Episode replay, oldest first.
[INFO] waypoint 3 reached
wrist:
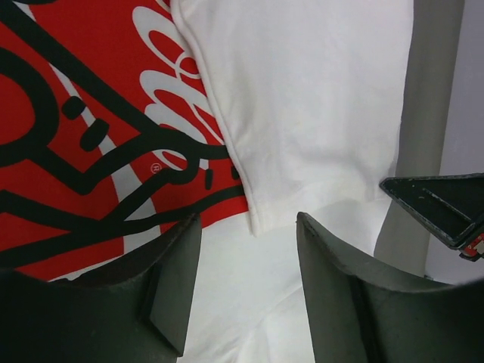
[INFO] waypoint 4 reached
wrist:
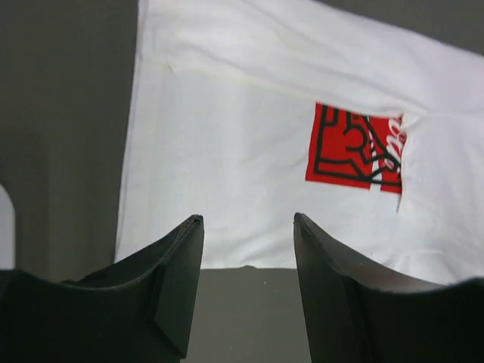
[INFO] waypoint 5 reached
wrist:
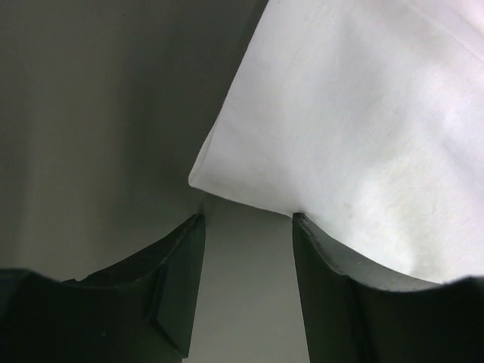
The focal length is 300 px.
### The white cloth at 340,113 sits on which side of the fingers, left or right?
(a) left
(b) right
b

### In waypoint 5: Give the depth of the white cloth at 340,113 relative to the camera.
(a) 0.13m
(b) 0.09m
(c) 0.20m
a

